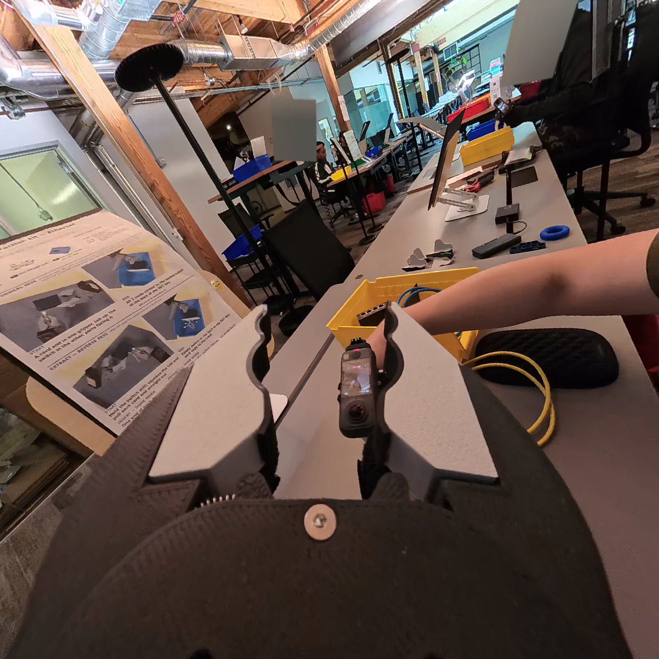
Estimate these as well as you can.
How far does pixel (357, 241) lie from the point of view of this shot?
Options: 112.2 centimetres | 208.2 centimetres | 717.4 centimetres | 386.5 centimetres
386.5 centimetres
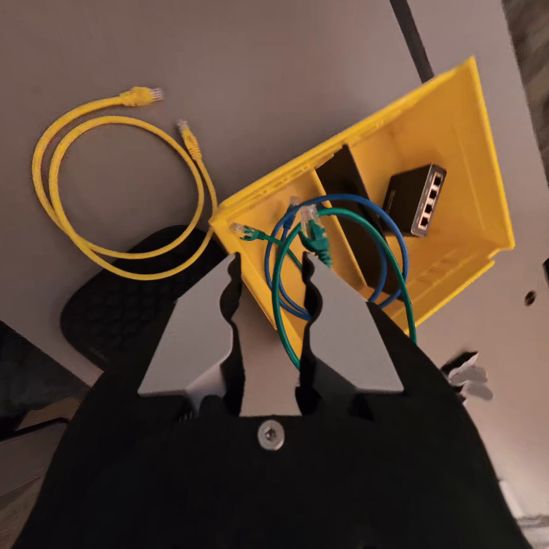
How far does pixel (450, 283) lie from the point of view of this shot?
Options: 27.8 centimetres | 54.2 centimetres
27.8 centimetres
